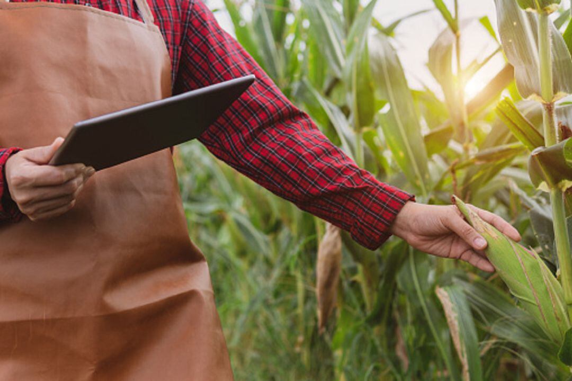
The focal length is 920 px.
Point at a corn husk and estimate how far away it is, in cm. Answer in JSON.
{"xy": [328, 273], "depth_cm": 167.9}
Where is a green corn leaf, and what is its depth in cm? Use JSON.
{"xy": [399, 113], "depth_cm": 162.8}
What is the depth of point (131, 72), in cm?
126.2
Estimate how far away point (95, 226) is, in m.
1.183
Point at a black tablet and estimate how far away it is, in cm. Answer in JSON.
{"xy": [147, 127], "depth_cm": 108.4}
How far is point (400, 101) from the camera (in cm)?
163.4
